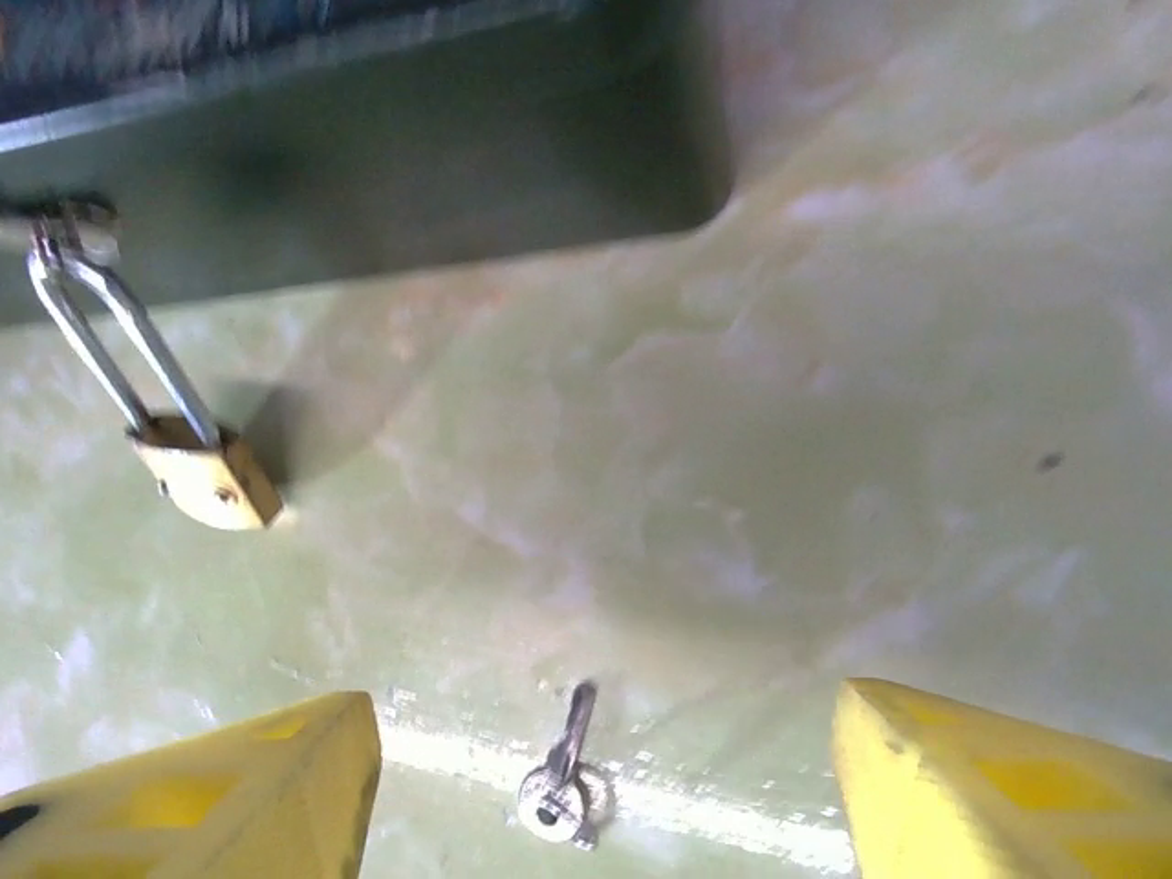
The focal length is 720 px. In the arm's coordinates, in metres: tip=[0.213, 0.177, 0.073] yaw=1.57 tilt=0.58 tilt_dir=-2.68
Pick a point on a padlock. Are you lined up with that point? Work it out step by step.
Padlock: at (202, 462)
Going straight down, the gripper lands at: (686, 631)
Offset right in the image ≈ -0.103 m
Offset up in the image ≈ 0.039 m
Image right, in the arm's axes = (cos(yaw), sin(yaw)) = (cos(1.57), sin(1.57)) = (0.001, 1.000)
Image up, in the arm's axes = (-sin(yaw), cos(yaw)) = (-1.000, 0.001)
Move = offset right * image right + offset up * image up = -0.103 * (0.001, 1.000) + 0.039 * (-1.000, 0.001) = (-0.039, -0.103) m
Goal = tip + move = (0.213, 0.177) + (-0.039, -0.103) = (0.174, 0.074) m
Distance to move = sqrt((-0.039)^2 + (-0.103)^2) = 0.110 m
Lined up (within 0.02 m)? 0.110 >= 0.02, so no
